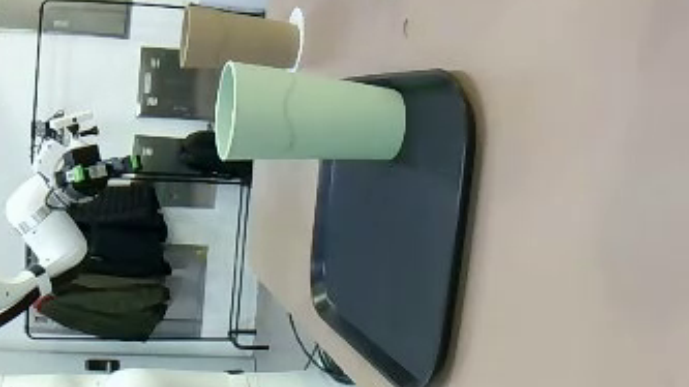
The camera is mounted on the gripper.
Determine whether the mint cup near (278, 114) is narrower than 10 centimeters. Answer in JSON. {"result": true}
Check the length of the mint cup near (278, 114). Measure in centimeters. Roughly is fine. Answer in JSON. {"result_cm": 17}
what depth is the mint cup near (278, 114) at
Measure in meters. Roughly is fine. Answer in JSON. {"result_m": 0.61}
